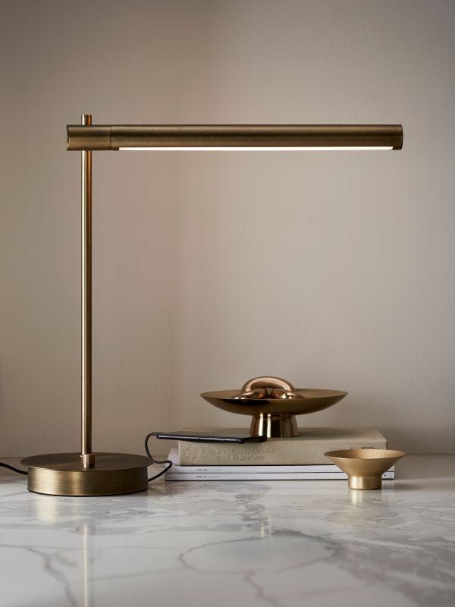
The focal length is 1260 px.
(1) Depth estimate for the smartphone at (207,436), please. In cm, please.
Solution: Approx. 162.3 centimetres
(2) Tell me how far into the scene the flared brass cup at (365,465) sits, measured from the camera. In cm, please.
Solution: Approx. 154.1 centimetres
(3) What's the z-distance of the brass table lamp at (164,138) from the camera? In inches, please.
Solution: Approx. 58.9 inches
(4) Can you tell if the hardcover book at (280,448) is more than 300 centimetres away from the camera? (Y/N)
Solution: N
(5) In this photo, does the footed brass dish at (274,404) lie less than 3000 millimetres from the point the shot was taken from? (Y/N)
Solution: Y
